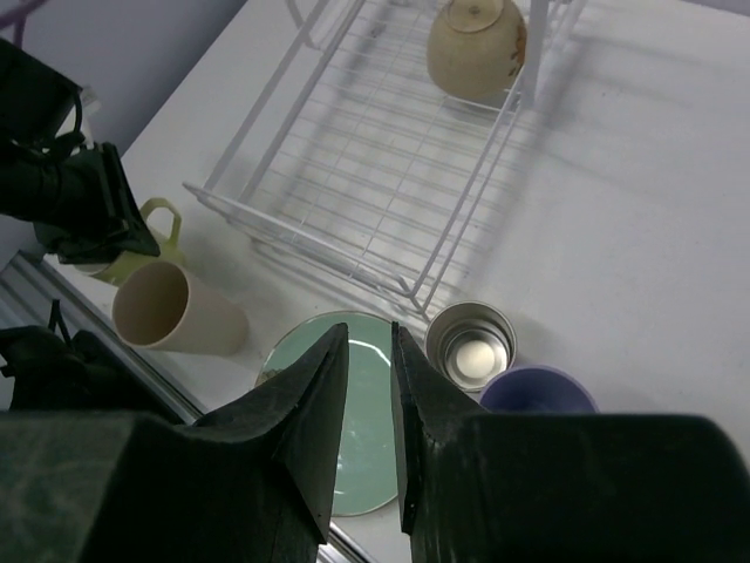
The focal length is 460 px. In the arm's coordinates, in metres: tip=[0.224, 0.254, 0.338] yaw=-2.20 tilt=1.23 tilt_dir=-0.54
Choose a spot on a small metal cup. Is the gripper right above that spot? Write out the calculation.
Small metal cup: pixel (469, 343)
Spot straight below the gripper: (471, 408)
Gap right in the picture ≈ 0.003 m
Gap up in the picture ≈ 0.062 m
Picture right, in the arm's axes = (cos(yaw), sin(yaw)) = (cos(-2.20), sin(-2.20)) = (-0.589, -0.808)
Picture up, in the arm's axes = (-sin(yaw), cos(yaw)) = (0.808, -0.589)
Move = gap right * picture right + gap up * picture up = 0.003 * (-0.589, -0.808) + 0.062 * (0.808, -0.589) = (0.048, -0.039) m
Target = tip + move = (0.224, 0.254) + (0.048, -0.039) = (0.272, 0.215) m
Length of the move = sqrt(0.048^2 + (-0.039)^2) = 0.062 m
Lined up (within 0.02 m)? 0.062 >= 0.02, so no
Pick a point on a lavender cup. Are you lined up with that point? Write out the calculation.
Lavender cup: pixel (537, 387)
Spot straight below the gripper: (471, 408)
Gap right in the picture ≈ 0.060 m
Gap up in the picture ≈ 0.008 m
Picture right, in the arm's axes = (cos(yaw), sin(yaw)) = (cos(-2.20), sin(-2.20)) = (-0.589, -0.808)
Picture up, in the arm's axes = (-sin(yaw), cos(yaw)) = (0.808, -0.589)
Move = gap right * picture right + gap up * picture up = 0.060 * (-0.589, -0.808) + 0.008 * (0.808, -0.589) = (-0.029, -0.053) m
Target = tip + move = (0.224, 0.254) + (-0.029, -0.053) = (0.195, 0.201) m
Length of the move = sqrt((-0.029)^2 + (-0.053)^2) = 0.060 m
Lined up (within 0.02 m)? 0.060 >= 0.02, so no
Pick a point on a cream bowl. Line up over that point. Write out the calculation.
Cream bowl: pixel (475, 47)
Spot straight below the gripper: (471, 408)
Gap right in the picture ≈ 0.036 m
Gap up in the picture ≈ 0.345 m
Picture right, in the arm's axes = (cos(yaw), sin(yaw)) = (cos(-2.20), sin(-2.20)) = (-0.589, -0.808)
Picture up, in the arm's axes = (-sin(yaw), cos(yaw)) = (0.808, -0.589)
Move = gap right * picture right + gap up * picture up = 0.036 * (-0.589, -0.808) + 0.345 * (0.808, -0.589) = (0.258, -0.232) m
Target = tip + move = (0.224, 0.254) + (0.258, -0.232) = (0.482, 0.022) m
Length of the move = sqrt(0.258^2 + (-0.232)^2) = 0.347 m
Lined up before moving (within 0.02 m)? 0.347 >= 0.02, so no
